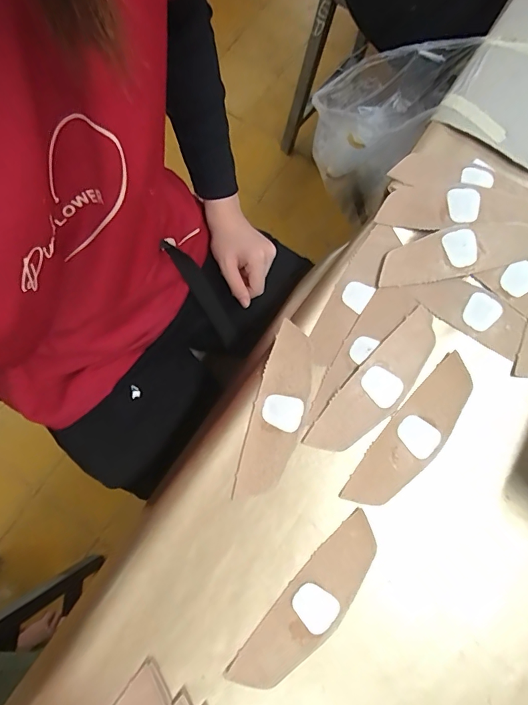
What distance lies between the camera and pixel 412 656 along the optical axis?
38.3 centimetres

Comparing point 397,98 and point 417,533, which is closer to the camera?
point 417,533

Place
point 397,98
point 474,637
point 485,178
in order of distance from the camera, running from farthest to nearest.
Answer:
point 397,98 → point 485,178 → point 474,637

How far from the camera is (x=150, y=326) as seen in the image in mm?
494

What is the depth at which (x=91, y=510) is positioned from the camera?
110.3cm

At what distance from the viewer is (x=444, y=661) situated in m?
0.380

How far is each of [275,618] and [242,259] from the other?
0.375 metres

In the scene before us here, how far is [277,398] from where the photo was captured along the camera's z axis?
1.435ft

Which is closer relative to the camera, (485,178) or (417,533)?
(417,533)

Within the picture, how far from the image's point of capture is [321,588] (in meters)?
0.395

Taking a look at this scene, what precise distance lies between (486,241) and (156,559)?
454 mm

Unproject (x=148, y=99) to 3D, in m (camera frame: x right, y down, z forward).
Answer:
(-0.082, -0.180, 0.313)

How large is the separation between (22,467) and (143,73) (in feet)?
3.647

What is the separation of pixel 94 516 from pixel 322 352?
90.5 centimetres

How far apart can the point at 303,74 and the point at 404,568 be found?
42.75 inches

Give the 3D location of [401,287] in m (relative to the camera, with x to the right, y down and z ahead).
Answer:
(0.144, -0.068, 0.461)

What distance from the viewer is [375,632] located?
38.8 centimetres

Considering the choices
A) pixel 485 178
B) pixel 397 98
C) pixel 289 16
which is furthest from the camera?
pixel 289 16

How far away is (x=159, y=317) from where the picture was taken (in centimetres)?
49.7

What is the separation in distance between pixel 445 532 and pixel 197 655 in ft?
0.814

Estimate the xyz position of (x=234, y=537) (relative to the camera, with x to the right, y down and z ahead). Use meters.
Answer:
(-0.027, 0.171, 0.408)

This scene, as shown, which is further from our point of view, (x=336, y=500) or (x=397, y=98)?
(x=397, y=98)

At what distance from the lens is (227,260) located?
1.744 feet
